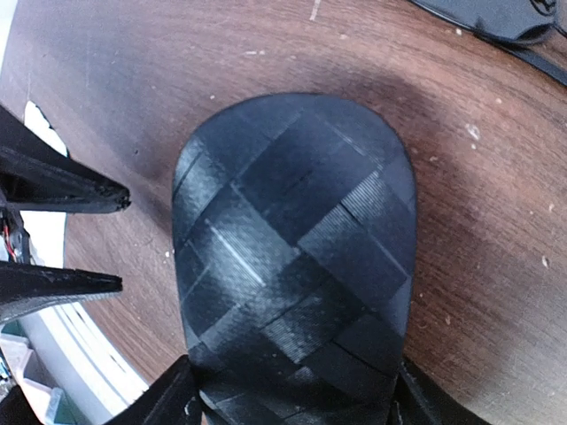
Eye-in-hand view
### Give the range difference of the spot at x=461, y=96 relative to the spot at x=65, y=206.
Roughly -3.4 cm.

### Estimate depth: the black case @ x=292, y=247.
Roughly 6.0 cm.

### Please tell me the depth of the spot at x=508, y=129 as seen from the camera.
Roughly 6.6 cm.

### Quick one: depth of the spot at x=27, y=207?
Roughly 10.0 cm.

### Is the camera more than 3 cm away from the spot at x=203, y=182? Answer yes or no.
Yes.

